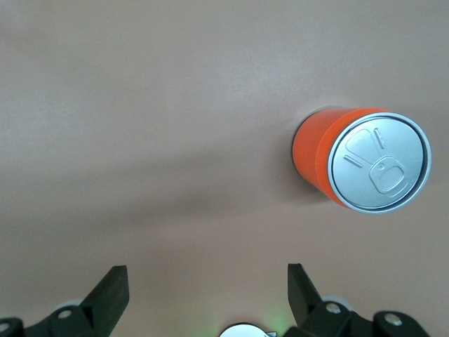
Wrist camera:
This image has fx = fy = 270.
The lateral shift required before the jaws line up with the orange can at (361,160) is 22.8 centimetres to the right.
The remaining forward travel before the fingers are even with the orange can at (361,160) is 27.0 centimetres.
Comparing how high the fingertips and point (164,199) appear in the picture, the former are lower.
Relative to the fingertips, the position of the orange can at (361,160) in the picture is higher.
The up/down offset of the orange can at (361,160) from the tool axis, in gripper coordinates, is 4.3 centimetres up.
